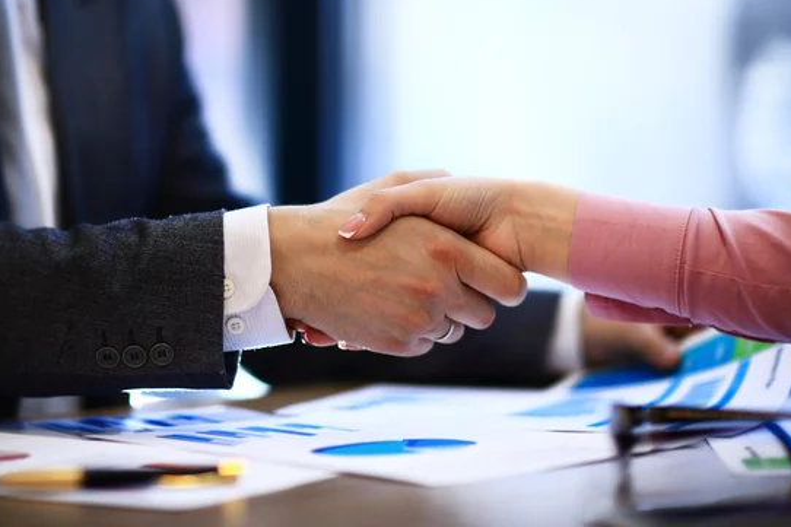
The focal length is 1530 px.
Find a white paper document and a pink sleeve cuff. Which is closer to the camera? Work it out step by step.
White paper document: pixel (594, 393), depth ≈ 97.9 cm
Pink sleeve cuff: pixel (628, 251), depth ≈ 83.3 cm
Comparison: 83.3 < 97.9
Closer: pink sleeve cuff
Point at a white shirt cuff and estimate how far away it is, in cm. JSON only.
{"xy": [250, 283], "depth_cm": 85.4}
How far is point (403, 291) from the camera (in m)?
0.887
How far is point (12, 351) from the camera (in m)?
0.835
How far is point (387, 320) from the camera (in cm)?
88.9
